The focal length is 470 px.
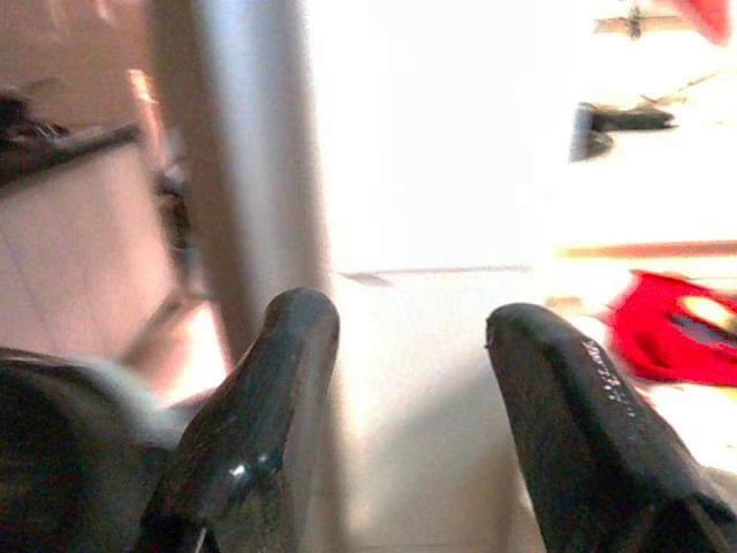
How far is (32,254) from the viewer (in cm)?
90.1

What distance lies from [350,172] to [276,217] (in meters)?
0.06

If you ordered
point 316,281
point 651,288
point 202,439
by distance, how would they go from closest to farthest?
point 202,439 → point 316,281 → point 651,288

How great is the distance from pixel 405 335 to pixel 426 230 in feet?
0.26

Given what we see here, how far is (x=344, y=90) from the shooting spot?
0.826ft

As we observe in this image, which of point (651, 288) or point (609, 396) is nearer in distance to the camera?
point (609, 396)

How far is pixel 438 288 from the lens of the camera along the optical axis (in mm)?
315

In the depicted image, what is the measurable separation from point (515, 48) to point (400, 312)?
0.573 ft

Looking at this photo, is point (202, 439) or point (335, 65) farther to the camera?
point (335, 65)

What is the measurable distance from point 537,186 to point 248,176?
0.18m

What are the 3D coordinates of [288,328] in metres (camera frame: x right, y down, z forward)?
(-0.015, 0.009, 0.083)

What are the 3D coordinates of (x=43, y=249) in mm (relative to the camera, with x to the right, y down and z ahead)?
(-664, -60, 928)

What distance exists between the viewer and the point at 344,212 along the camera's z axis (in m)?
0.28

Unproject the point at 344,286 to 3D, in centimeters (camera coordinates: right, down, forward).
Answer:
(-1.9, 0.5, 31.0)

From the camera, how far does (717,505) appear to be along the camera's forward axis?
0.06 meters

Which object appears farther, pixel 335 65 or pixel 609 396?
pixel 335 65

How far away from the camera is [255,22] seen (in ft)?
0.77

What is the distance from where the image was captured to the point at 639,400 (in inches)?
2.60

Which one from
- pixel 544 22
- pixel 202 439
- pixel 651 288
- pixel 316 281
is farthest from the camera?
pixel 651 288

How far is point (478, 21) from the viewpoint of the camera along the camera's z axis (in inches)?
9.46

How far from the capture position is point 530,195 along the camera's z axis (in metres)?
0.28

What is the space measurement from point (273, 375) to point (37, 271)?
106.6cm

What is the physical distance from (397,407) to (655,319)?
28.3 centimetres
